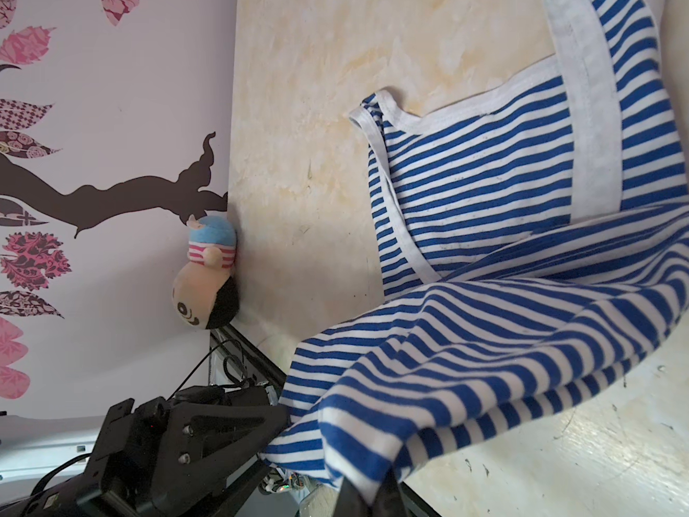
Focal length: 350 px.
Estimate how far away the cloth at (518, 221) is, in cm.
20.9
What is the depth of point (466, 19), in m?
0.248
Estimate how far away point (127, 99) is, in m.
0.582
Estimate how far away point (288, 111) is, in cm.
45.5
